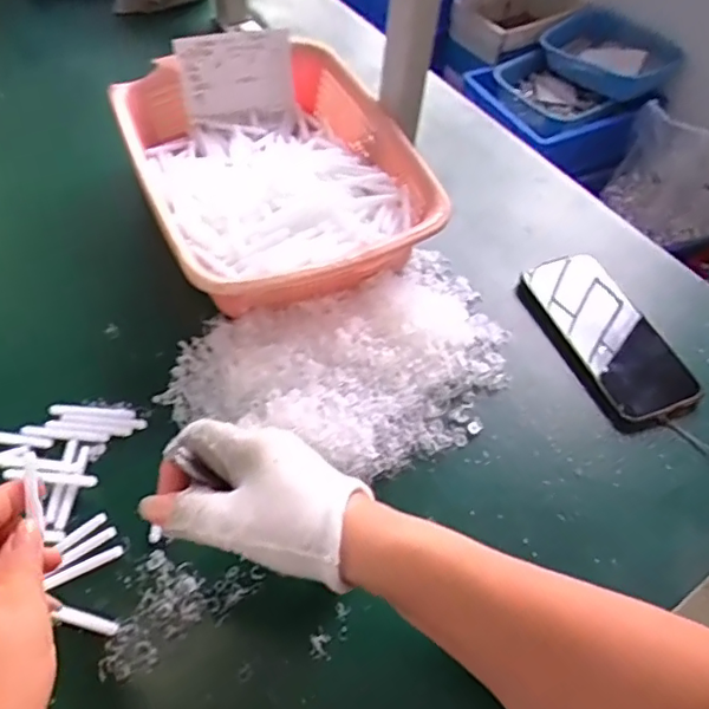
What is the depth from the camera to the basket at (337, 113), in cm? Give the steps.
Edges: (166, 56), (286, 304)
Physical size parallel to the image plane ≈ 23.9 cm
Apparent size = √((286 − 166)² + (304 − 56)²) = 276 px
Focal length ≈ 650 px
Distance = focal length × physical size ÷ apparent size = 650 × 23.9 ÷ 276 = 56.3 cm
